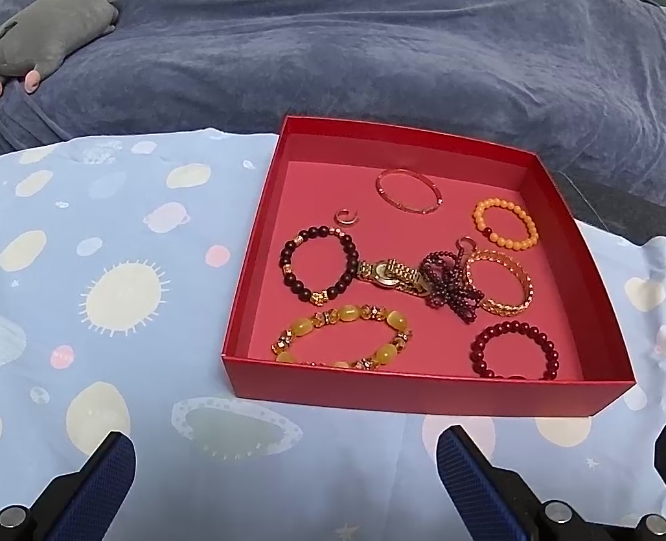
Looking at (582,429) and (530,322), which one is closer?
(582,429)

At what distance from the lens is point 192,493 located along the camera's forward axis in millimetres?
174

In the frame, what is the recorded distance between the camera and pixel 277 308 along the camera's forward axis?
0.838 ft

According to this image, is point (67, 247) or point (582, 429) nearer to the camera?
point (582, 429)

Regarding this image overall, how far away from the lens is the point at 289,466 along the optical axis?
0.190m

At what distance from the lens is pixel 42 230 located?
298 millimetres

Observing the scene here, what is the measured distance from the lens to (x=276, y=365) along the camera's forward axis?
0.177 m

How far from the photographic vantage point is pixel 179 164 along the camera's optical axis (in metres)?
0.364

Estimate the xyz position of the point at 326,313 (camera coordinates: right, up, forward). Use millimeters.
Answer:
(-4, -27, 249)

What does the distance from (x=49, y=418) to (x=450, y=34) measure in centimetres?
112.7

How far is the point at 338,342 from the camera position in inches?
9.54

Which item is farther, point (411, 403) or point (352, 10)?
point (352, 10)

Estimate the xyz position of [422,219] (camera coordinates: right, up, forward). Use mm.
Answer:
(75, 43, 327)

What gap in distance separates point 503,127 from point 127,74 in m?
0.814

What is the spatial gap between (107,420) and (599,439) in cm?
31.7

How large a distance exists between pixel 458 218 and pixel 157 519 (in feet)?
1.032

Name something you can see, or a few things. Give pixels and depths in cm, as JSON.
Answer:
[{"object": "red jewelry box", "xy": [425, 393], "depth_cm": 19.3}]

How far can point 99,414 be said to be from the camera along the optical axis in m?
0.195
